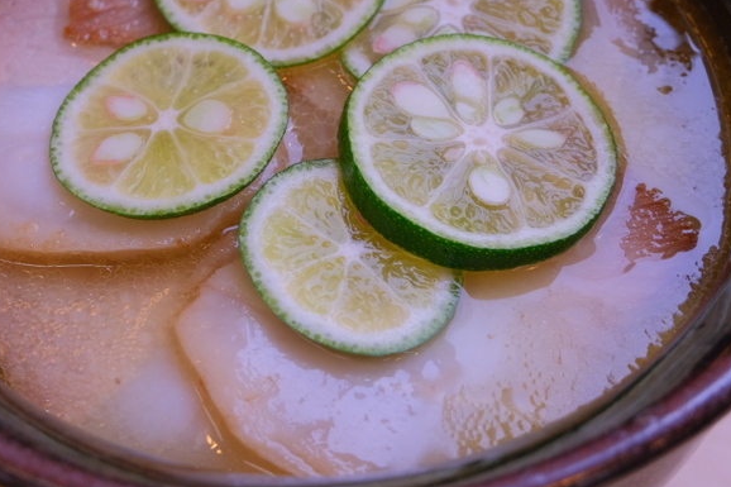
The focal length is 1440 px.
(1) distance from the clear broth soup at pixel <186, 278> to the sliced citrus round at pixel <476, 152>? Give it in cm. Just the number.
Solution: 4.4
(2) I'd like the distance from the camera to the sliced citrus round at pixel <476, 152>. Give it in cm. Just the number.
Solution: 20.1
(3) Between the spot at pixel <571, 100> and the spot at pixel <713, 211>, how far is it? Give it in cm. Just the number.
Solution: 2.5
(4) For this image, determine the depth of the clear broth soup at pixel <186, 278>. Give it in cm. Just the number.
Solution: 20.3
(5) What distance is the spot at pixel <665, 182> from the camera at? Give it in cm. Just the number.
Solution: 20.7
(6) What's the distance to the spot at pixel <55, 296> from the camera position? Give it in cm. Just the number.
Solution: 20.4
